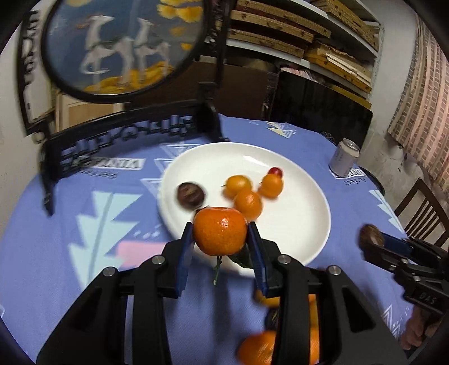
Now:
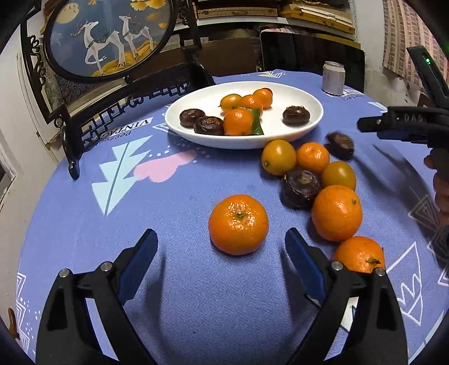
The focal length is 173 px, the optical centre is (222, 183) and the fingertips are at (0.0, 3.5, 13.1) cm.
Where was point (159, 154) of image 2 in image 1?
[147, 235]
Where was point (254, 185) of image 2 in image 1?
[243, 309]
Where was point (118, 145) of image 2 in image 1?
[101, 191]
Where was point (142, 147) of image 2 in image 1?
[128, 212]
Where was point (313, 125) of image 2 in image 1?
[317, 255]
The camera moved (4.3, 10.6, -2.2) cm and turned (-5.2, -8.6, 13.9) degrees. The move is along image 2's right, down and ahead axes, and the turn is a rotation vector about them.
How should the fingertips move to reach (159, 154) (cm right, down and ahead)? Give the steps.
Same point in image 1: (147, 235)
Lens distortion: too large to triangulate
Depth ~ 23.5 cm
Right of the camera ~ -9.0 cm
Down from the camera ~ -4.1 cm
From the fingertips = (right, down, depth) - fingertips = (-9.0, -4.1, 23.5) - (0.0, 3.5, 13.1) = (-9.0, -7.6, 10.4) cm
Between the fingers? no
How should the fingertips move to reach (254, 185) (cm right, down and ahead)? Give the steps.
Same point in image 1: (243, 309)
Lens distortion: too large to triangulate
Depth ~ 17.3 cm
Right of the camera = (x - centre x) * depth / focal length = (254 - 222) * 17.3 / 173 = 3.2 cm
Down from the camera = (y - centre y) * depth / focal length = (185 - 183) * 17.3 / 173 = 0.2 cm
From the fingertips = (right, down, depth) - fingertips = (3.2, 0.2, 17.3) - (0.0, 3.5, 13.1) = (3.2, -3.3, 4.2) cm
Between the fingers? no
